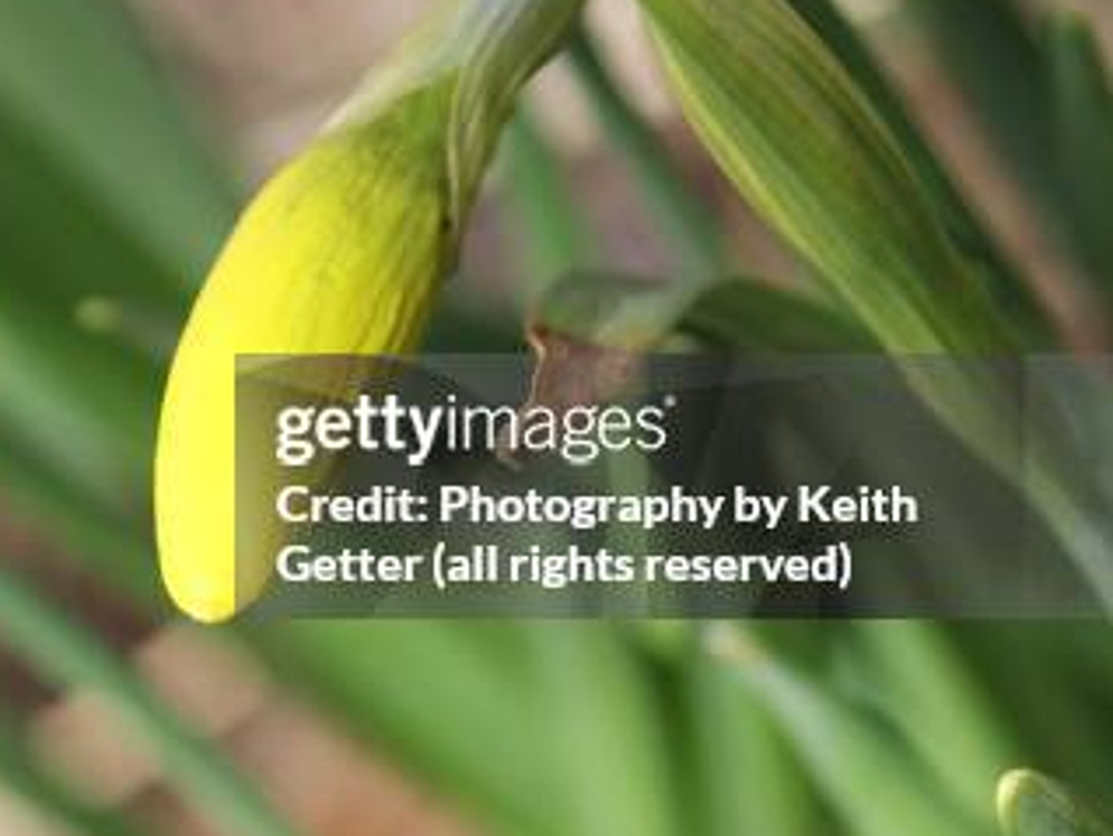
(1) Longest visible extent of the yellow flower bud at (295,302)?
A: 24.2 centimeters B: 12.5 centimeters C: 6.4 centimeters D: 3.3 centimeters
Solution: D
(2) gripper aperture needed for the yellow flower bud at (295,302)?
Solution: 1.2 centimeters
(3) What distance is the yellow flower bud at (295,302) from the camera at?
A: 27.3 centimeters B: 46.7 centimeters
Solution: A
